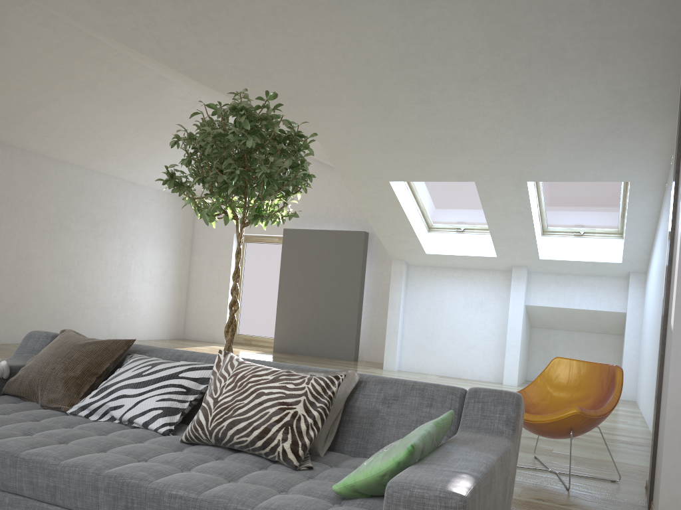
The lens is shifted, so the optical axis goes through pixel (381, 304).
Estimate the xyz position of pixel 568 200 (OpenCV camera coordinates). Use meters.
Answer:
(2.34, -1.29, 7.38)

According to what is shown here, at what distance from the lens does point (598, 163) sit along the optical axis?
5982 mm

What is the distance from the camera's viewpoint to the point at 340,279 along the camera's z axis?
10.2 metres

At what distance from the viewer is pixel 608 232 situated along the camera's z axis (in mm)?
7802

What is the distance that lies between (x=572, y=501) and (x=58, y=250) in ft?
28.0

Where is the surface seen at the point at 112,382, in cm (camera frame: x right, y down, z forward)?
(-110, 32, 243)

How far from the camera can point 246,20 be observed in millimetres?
5211

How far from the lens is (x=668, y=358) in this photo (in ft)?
9.61

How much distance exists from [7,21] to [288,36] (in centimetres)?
310

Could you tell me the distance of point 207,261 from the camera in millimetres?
11669

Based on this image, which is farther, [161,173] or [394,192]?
[161,173]

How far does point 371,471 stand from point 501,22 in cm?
415

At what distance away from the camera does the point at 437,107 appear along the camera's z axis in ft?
18.8

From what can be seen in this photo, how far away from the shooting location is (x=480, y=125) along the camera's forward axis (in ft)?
19.2

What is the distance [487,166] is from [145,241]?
6870mm

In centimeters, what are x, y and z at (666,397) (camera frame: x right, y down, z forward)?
(139, 46, 287)

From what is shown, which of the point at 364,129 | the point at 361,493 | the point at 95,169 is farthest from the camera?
the point at 95,169

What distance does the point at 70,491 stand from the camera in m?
1.79

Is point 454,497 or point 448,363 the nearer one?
point 454,497

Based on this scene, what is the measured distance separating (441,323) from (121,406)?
695cm

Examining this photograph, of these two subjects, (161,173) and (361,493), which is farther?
(161,173)

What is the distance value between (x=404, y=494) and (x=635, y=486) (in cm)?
273

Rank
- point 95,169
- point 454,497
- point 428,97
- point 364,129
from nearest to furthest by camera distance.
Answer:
1. point 454,497
2. point 428,97
3. point 364,129
4. point 95,169
